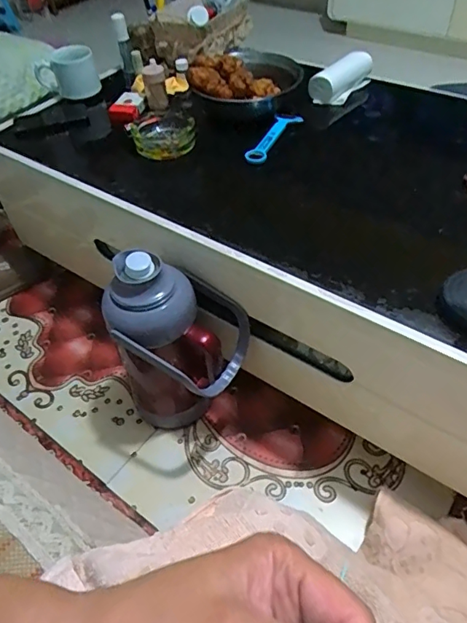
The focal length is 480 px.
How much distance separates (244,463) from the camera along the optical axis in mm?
905

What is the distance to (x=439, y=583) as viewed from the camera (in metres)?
0.710

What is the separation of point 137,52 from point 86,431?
886mm

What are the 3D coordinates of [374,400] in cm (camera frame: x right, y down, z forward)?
(27.9, 17.5, 94.2)

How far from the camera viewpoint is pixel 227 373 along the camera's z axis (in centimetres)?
82.2

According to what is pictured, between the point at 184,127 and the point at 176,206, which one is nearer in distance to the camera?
the point at 184,127

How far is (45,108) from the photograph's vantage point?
3.666ft

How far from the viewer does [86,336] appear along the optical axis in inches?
44.62

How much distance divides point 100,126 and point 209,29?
13.51 inches

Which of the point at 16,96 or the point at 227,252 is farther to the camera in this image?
the point at 16,96

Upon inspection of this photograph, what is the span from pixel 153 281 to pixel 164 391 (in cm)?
33.4

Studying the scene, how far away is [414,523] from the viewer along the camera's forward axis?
2.458ft

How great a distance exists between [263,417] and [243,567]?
807 mm

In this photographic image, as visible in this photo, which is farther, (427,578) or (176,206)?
(176,206)

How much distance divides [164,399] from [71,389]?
215mm

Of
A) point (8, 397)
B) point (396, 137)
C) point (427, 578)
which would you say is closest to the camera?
point (427, 578)

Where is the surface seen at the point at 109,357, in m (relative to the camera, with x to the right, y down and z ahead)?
(-0.281, 0.105, 1.075)

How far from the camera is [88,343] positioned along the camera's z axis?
3.674 feet

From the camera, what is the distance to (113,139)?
1.235 metres

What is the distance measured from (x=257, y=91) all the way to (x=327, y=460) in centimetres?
78.3

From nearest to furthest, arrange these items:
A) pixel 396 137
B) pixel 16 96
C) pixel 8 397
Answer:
pixel 396 137 → pixel 8 397 → pixel 16 96

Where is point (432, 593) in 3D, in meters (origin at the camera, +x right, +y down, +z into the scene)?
(0.296, 0.420, 0.710)

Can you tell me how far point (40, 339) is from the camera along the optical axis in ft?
3.687
